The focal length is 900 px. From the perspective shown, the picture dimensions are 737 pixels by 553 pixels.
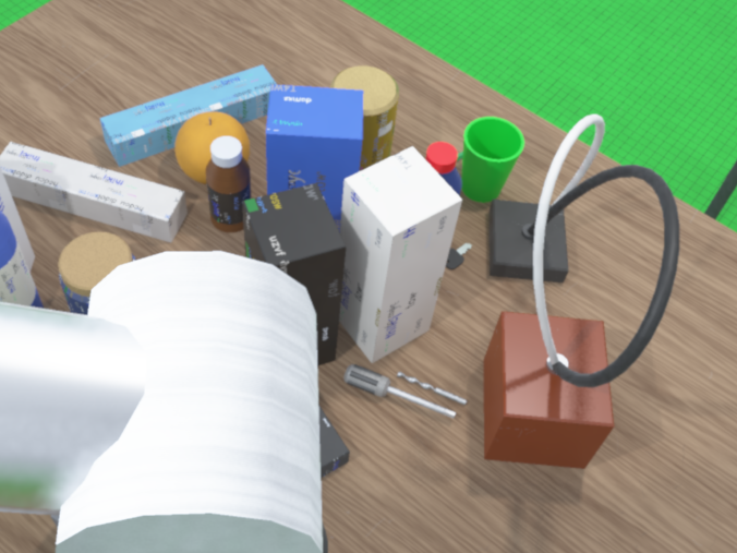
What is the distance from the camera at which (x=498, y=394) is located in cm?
80.3

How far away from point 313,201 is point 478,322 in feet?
0.853

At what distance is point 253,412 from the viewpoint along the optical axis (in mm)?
283

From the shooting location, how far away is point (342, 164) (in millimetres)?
862

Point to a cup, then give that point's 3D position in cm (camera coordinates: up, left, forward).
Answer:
(493,145), at (14.7, -14.0, 101.3)

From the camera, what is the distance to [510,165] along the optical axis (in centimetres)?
96.7

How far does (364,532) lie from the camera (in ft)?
2.626

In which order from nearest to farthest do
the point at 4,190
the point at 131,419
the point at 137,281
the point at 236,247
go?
the point at 131,419 → the point at 137,281 → the point at 4,190 → the point at 236,247

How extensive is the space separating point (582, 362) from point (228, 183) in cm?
38.6

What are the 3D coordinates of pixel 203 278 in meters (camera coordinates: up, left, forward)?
(-0.001, 0.055, 0.303)

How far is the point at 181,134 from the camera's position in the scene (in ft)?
3.161

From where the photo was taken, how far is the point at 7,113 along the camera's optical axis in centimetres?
104.4

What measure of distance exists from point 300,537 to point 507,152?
2.546 feet

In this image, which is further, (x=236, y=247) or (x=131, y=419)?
(x=236, y=247)

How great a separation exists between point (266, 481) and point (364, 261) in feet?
1.728

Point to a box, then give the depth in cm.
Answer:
(394, 250), 74.1 cm

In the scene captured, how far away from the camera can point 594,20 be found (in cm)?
241.2

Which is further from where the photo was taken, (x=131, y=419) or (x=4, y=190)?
(x=4, y=190)

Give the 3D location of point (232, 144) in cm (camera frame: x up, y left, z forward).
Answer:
(13.1, 13.5, 89.6)
